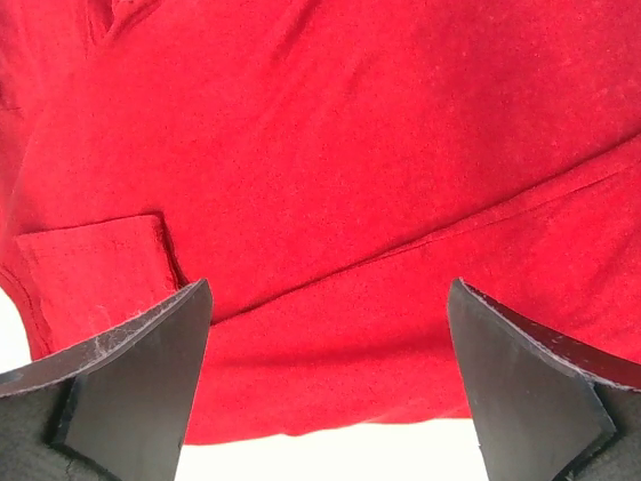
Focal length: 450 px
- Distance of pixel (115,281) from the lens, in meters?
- 0.403 m.
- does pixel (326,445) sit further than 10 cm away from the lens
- Yes.
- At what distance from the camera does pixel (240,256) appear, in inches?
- 13.3 in.
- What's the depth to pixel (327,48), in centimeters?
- 28.0 cm.
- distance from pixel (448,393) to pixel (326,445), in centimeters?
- 12.0 cm.
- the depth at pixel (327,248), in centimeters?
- 30.4 cm.
